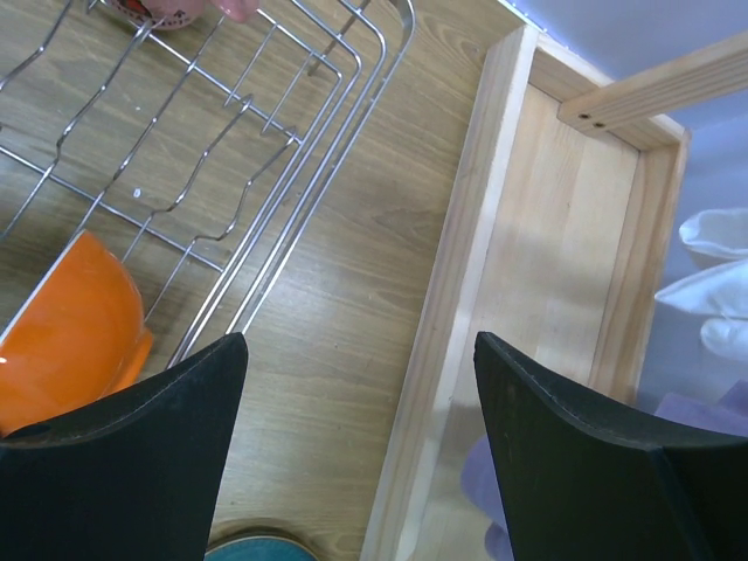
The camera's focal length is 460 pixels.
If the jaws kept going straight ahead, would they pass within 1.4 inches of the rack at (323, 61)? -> No
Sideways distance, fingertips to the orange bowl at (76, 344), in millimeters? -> Left: 123 millimeters
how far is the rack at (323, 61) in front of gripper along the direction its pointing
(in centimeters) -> 28.6 centimeters
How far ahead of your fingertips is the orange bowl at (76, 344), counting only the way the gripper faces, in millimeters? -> 25 millimeters
